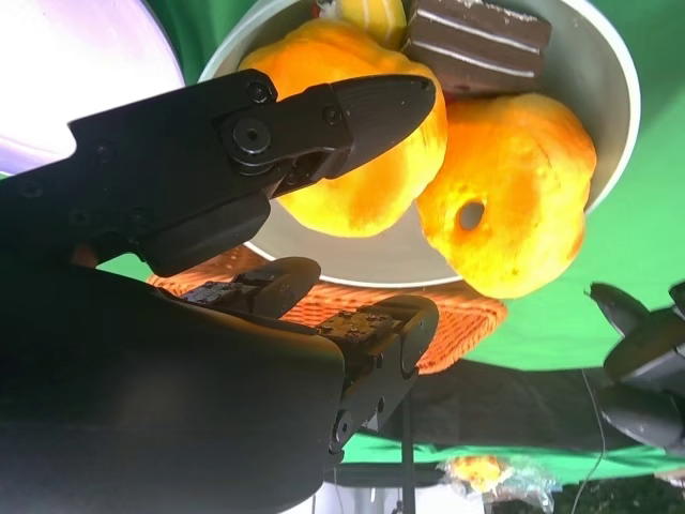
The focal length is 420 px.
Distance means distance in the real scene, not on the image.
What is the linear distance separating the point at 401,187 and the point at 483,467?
908 millimetres

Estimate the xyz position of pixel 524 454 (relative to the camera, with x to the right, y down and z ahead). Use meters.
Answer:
(0.378, 0.426, 0.885)

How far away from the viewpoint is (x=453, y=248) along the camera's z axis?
238mm

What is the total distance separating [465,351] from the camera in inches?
16.03

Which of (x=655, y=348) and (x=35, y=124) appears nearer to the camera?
(x=655, y=348)

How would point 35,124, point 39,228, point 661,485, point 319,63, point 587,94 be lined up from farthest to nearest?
point 661,485
point 35,124
point 587,94
point 319,63
point 39,228

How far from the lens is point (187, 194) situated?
73 millimetres

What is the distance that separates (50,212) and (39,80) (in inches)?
9.98

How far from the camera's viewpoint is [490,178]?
0.198m

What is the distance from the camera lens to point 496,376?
907mm

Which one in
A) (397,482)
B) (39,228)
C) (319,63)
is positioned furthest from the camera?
(397,482)

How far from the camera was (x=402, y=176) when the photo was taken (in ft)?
0.587

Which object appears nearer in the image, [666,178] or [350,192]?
[350,192]

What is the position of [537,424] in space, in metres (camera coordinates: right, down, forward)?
(0.400, 0.357, 0.874)

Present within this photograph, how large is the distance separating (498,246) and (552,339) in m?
0.439

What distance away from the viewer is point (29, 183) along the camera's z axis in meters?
0.062

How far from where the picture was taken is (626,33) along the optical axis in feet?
0.735

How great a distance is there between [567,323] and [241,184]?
0.555 meters

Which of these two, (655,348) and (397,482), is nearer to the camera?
(655,348)

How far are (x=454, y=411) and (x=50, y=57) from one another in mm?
868

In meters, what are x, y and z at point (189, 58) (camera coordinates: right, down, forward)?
(-0.092, -0.114, 0.238)

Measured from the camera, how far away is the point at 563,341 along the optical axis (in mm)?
578

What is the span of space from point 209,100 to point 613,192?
35.4 centimetres
